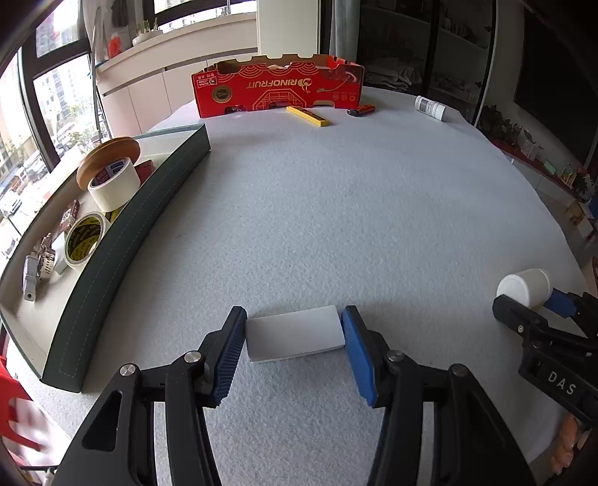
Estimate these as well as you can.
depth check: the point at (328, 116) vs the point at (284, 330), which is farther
point at (328, 116)

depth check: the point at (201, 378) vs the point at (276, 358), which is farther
point at (276, 358)

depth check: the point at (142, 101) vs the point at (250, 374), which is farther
point at (142, 101)

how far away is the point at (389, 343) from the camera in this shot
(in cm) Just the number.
11.6

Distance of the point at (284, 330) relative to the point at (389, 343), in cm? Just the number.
6.1

